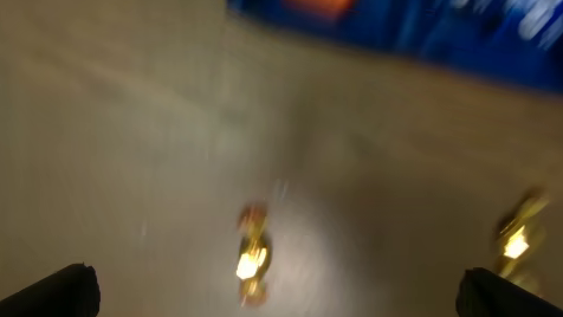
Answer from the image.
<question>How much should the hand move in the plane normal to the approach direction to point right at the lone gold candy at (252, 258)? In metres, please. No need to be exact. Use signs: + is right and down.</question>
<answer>-0.02, 0.11</answer>
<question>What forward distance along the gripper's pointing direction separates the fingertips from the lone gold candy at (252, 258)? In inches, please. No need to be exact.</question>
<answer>5</answer>
